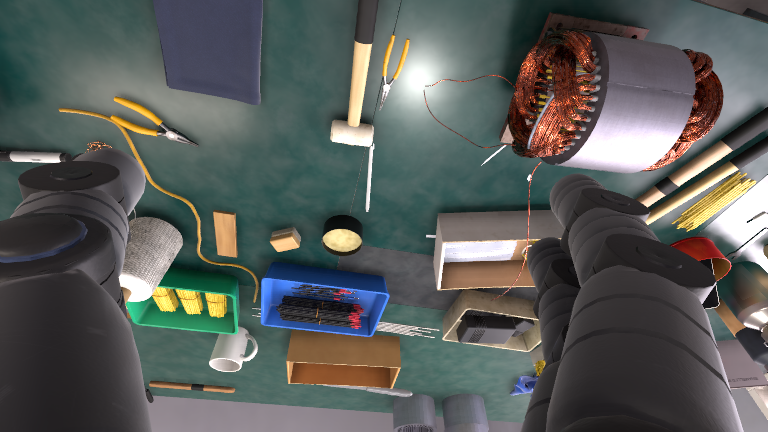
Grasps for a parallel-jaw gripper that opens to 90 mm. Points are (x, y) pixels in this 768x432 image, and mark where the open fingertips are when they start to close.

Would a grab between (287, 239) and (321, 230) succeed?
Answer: No

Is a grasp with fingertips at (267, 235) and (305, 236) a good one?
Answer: Yes

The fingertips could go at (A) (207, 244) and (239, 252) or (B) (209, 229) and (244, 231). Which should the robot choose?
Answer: B

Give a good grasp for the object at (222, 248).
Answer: [[211, 231], [242, 235]]

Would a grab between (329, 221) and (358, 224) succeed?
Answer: No

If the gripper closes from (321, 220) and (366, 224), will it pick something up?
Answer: Yes

